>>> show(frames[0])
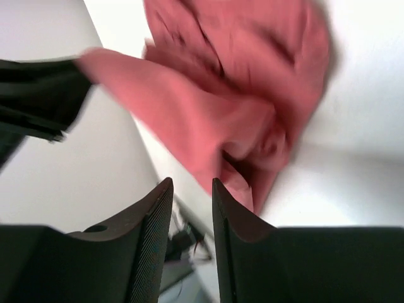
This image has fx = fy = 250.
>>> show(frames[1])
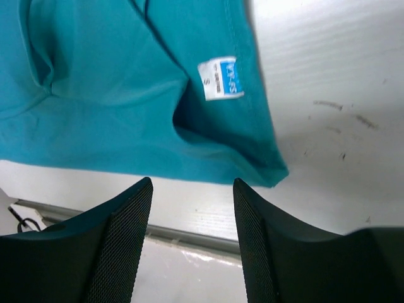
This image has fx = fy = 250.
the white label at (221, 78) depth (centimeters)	16
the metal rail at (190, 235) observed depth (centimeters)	31
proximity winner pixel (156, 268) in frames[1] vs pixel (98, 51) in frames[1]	pixel (98, 51) in frames[1]
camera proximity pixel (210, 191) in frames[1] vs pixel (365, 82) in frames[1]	pixel (365, 82) in frames[1]
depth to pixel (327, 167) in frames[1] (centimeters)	16
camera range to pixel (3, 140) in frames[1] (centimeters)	43
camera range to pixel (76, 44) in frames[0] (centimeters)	76
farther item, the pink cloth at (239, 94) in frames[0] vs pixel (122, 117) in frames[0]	pixel (122, 117) in frames[0]
